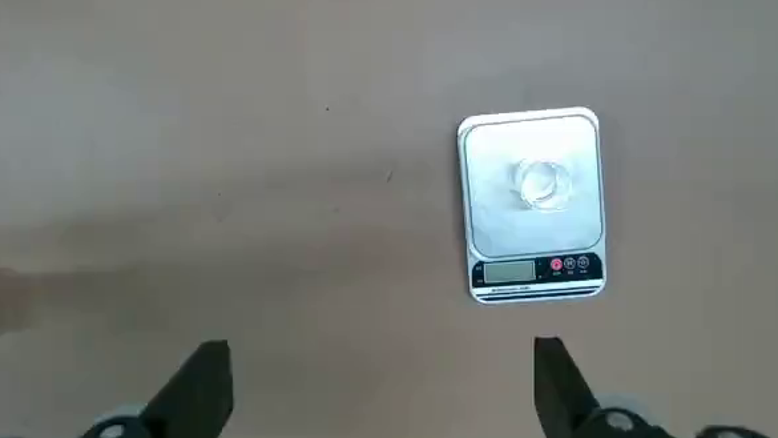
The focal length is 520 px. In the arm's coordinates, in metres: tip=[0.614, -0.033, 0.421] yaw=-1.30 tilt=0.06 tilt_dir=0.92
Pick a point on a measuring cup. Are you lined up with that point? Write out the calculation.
Measuring cup: at (541, 183)
Where the gripper would land: (422, 184)
Error right in the picture ≈ 0.124 m
Error up in the picture ≈ 0.005 m
Picture right, in the arm's axes = (cos(yaw), sin(yaw)) = (cos(-1.30), sin(-1.30)) = (0.267, -0.964)
Picture up, in the arm's axes = (-sin(yaw), cos(yaw)) = (0.964, 0.267)
Move = error right × picture right + error up × picture up = 0.124 × (0.267, -0.964) + 0.005 × (0.964, 0.267) = (0.038, -0.118) m
Goal = tip + move = (0.614, -0.033) + (0.038, -0.118) = (0.652, -0.151) m
Length of the move = √(0.038² + (-0.118)²) = 0.124 m
Lined up (within 0.02 m)? 0.124 ≥ 0.02, so no
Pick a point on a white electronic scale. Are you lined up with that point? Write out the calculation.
White electronic scale: at (482, 188)
Where the gripper would land: (422, 184)
Error right in the picture ≈ 0.063 m
Error up in the picture ≈ -0.001 m
Picture right, in the arm's axes = (cos(yaw), sin(yaw)) = (cos(-1.30), sin(-1.30)) = (0.267, -0.964)
Picture up, in the arm's axes = (-sin(yaw), cos(yaw)) = (0.964, 0.267)
Move = error right × picture right + error up × picture up = 0.063 × (0.267, -0.964) + (-0.001) × (0.964, 0.267) = (0.016, -0.061) m
Goal = tip + move = (0.614, -0.033) + (0.016, -0.061) = (0.630, -0.094) m
Length of the move = √(0.016² + (-0.061)²) = 0.063 m
Lined up (within 0.02 m)? 0.063 ≥ 0.02, so no
